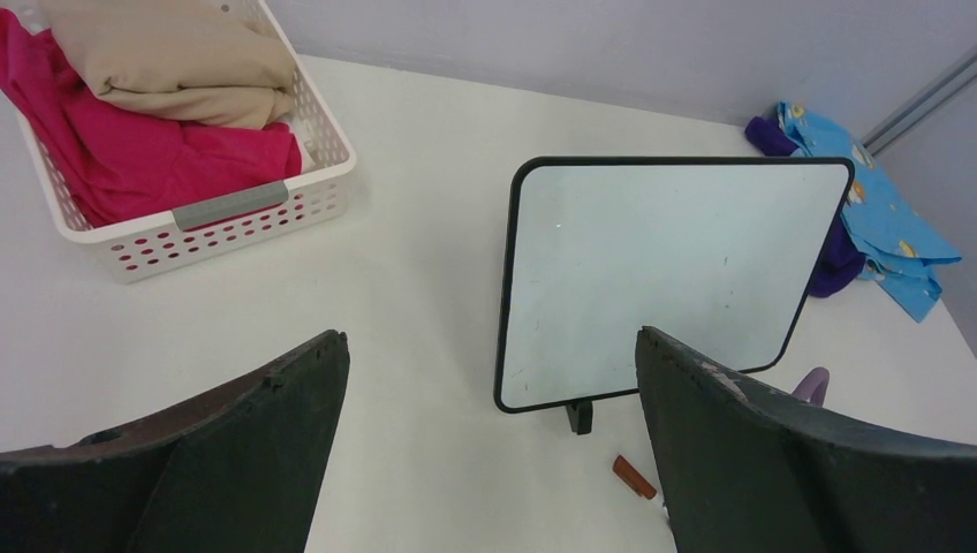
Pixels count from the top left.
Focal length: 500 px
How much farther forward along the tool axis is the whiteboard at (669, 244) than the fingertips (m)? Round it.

Around 0.18 metres to go.

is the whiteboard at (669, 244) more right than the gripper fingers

Yes.

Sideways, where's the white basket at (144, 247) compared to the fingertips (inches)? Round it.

10 inches to the left to line up with the white basket at (144, 247).

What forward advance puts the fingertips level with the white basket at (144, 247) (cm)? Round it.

Roughly 17 centimetres ahead of the tips.

